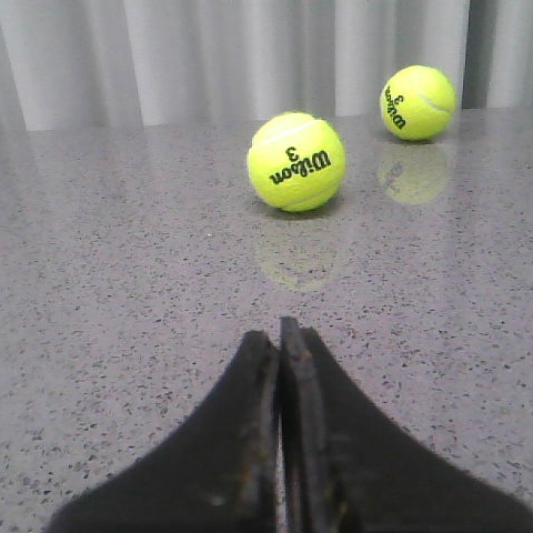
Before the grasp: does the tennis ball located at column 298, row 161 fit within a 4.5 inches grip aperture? yes
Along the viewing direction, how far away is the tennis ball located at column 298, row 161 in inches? roughly 13 inches
